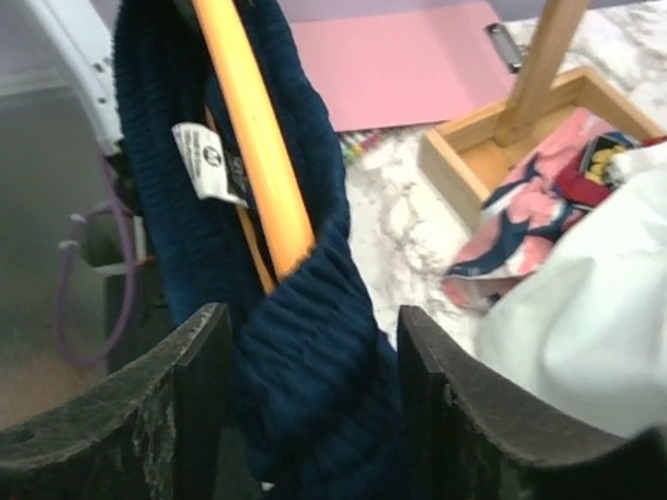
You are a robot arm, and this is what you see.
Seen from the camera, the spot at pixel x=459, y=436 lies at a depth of 7.8 cm.
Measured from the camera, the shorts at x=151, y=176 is 28.8 cm away.
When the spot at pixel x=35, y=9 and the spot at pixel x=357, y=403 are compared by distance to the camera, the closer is the spot at pixel x=357, y=403.
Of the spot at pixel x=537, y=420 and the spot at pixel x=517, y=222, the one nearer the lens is the spot at pixel x=537, y=420.
